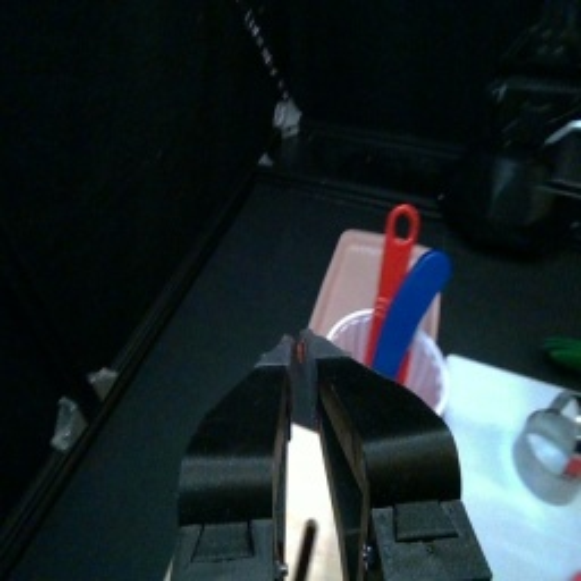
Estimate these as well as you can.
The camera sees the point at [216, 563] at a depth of 6.5 cm.
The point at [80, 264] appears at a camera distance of 35.9 cm.
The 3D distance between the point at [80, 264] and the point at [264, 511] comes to 36.1 cm.
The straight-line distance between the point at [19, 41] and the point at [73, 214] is 11.3 cm.
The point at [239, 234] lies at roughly 55.1 cm from the camera.
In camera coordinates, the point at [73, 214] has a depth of 34.4 cm.
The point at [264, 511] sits 7.0 cm from the camera.
